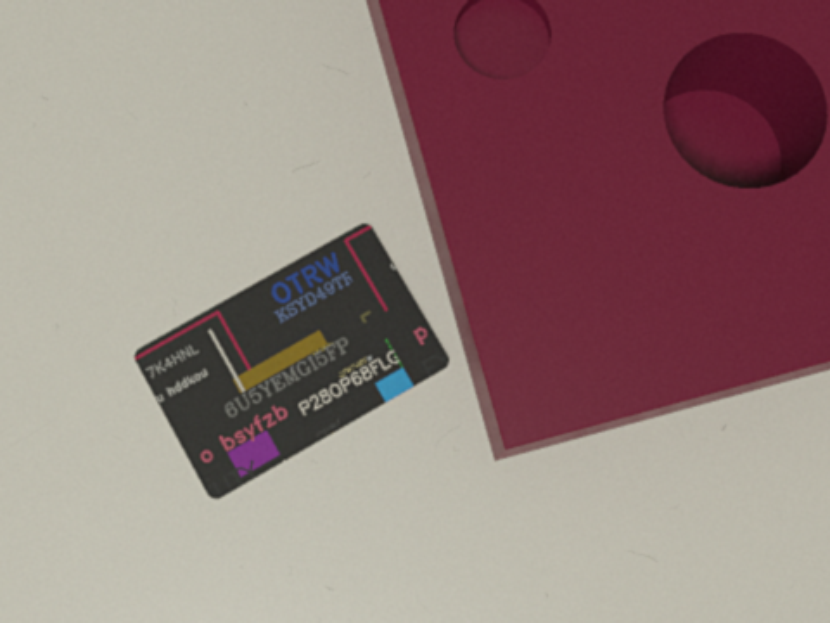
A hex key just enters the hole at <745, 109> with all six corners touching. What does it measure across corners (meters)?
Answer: 0.047 m
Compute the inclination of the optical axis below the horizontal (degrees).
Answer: 79°
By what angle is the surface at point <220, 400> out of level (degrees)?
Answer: 0°
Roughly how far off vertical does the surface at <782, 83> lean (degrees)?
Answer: 0°
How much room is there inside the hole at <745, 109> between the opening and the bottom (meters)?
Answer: 0.046 m
